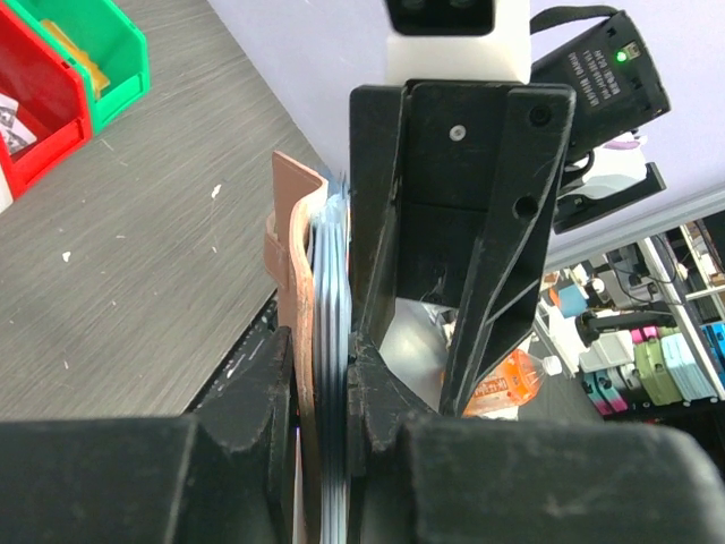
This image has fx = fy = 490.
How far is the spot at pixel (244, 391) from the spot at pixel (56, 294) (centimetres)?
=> 42.8 centimetres
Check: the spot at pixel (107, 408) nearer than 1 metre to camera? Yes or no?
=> Yes
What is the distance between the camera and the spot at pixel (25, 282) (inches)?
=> 16.2 inches
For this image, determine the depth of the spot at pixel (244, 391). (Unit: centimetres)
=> 8.9 centimetres
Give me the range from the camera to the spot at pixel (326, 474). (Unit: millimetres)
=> 107 millimetres
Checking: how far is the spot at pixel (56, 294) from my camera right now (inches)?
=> 16.9 inches
